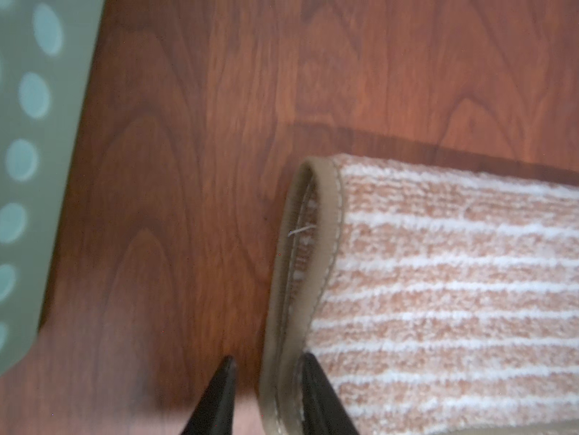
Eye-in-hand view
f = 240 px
(1) Going by depth from the camera, is the spot at pixel 511,200 the nearer one relative to the spot at pixel 174,280? (yes/no)
Solution: no
(2) What is the depth value of the spot at pixel 123,336 (centimetres)? Digits only.
Solution: 8.4
(3) What's the camera depth reading for the spot at pixel 497,213 (centimetres)? Digits only.
Solution: 10.5
(4) Estimate the camera's range to the spot at pixel 353,69. I need it in centimetres. Digits only.
Solution: 10.1
(5) Report the depth value at the spot at pixel 252,375. I need it in centimetres. Digits only.
Solution: 9.8
(6) So how far away from us is the spot at pixel 447,22 in this picture (centimetres)? Digits only.
Solution: 11.0
